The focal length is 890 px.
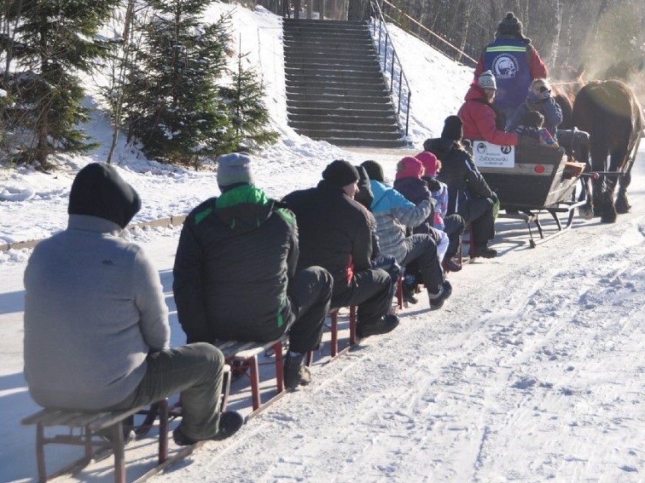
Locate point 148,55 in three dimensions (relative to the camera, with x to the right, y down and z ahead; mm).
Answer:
(-3261, -3493, 16716)

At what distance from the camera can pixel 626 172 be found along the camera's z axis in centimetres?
1302

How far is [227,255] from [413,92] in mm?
22286

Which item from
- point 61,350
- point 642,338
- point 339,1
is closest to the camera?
point 61,350

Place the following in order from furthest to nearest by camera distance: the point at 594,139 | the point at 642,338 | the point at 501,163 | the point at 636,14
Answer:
the point at 636,14
the point at 594,139
the point at 501,163
the point at 642,338

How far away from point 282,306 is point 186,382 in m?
1.01

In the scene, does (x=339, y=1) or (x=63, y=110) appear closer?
(x=63, y=110)

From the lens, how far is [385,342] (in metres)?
6.37

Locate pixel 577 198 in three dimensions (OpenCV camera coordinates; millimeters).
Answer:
(4267, -729, 14955)

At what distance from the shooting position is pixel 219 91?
58.6ft

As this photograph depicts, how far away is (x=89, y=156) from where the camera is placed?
15.2m

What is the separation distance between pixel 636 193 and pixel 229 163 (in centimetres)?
1232

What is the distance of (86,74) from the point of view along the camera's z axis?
52.8 ft

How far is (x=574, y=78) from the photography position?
1765cm

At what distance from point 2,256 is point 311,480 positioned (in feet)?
19.3

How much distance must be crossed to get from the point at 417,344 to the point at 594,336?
1289mm

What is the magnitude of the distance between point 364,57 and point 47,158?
14.0 metres

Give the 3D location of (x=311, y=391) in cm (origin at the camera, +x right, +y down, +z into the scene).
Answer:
(-6, 89, 525)

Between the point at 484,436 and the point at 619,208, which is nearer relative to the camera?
the point at 484,436

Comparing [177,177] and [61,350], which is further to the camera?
[177,177]

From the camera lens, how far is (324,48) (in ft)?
87.5

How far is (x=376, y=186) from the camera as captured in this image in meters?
6.85

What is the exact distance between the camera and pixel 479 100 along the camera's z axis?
10253 millimetres
